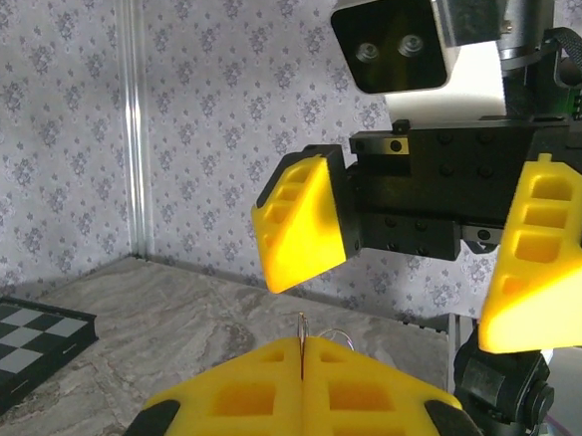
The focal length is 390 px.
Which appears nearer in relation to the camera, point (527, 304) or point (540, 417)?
point (527, 304)

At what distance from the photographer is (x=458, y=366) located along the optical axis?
0.410 metres

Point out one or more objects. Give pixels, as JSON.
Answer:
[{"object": "keyring", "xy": [300, 324]}]

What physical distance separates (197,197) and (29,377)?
49.9 centimetres

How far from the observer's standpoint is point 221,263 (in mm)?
930

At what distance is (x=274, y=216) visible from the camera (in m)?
0.169

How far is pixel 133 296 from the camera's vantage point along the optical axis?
29.35 inches

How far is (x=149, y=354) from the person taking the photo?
0.584 m

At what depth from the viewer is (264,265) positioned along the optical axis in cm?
15.3

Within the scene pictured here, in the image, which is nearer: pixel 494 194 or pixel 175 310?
pixel 494 194

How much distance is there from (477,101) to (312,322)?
58.1cm

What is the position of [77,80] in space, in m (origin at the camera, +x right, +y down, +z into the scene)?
(-0.425, -0.274, 0.771)

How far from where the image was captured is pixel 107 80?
0.838 metres

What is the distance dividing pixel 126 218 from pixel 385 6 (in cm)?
92.5

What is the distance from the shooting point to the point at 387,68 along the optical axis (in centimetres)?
15.4

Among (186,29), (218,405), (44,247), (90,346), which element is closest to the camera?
(218,405)

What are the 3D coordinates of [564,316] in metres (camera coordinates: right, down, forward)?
(0.074, 0.026, 0.104)

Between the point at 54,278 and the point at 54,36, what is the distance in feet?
1.525
